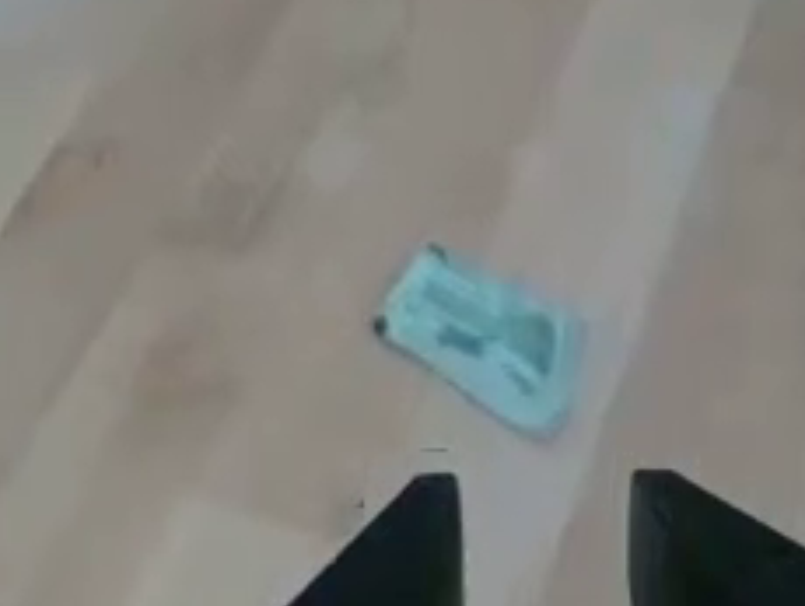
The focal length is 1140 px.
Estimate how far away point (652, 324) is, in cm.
29.3
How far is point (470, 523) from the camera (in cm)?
27.4
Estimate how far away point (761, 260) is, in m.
0.30
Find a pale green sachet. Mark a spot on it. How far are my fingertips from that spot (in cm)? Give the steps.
Where the fingertips would meet: pixel (534, 507), depth ≈ 11.0 cm
Pale green sachet: pixel (463, 320), depth ≈ 30.1 cm
Forward = object depth - fingertip depth = 30.1 - 11.0 = 19.1 cm
Right of the fingertips ≈ -0.1 cm
Down from the fingertips ≈ -1.6 cm
Distance = √(forward² + right² + down²) = √(19.1² + (-0.1)² + (-1.6)²) = 19.2 cm
